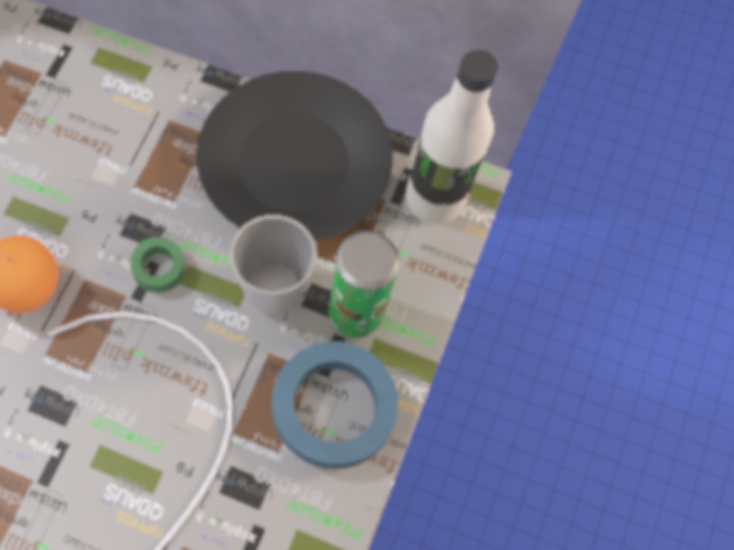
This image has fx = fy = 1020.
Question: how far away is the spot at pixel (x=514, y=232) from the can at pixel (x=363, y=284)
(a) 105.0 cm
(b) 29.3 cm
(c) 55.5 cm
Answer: (a)

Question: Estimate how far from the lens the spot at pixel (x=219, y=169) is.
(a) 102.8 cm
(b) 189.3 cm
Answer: (a)

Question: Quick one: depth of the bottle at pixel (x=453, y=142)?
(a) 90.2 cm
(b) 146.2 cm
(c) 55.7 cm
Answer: (a)

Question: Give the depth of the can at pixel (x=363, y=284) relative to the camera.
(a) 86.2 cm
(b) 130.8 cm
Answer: (a)

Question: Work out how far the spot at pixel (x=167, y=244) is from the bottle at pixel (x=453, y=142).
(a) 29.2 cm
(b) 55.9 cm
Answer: (a)

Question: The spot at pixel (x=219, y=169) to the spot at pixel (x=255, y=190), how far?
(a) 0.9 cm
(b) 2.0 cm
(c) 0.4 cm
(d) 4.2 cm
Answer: (d)

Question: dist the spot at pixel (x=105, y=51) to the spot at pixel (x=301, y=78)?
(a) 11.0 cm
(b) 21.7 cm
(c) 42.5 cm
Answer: (b)

